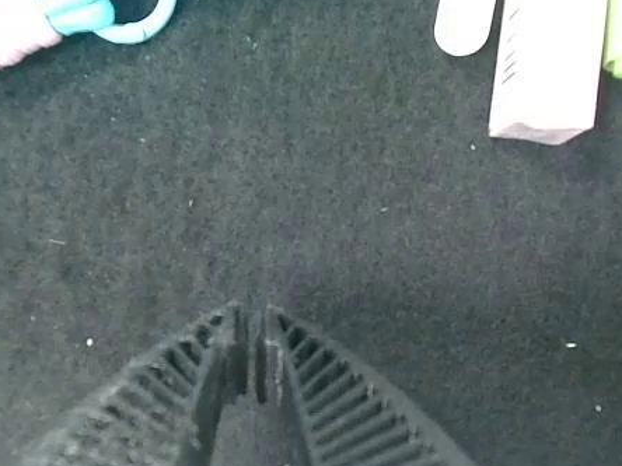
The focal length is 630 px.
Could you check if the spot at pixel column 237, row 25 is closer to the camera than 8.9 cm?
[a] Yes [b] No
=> b
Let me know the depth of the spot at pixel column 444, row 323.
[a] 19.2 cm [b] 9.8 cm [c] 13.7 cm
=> c
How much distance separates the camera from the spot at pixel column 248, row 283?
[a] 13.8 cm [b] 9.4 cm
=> a
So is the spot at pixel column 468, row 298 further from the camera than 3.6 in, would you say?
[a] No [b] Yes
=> b
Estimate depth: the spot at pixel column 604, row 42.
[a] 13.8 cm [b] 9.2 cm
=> a
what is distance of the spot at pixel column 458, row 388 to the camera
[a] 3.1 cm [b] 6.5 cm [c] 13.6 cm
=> c
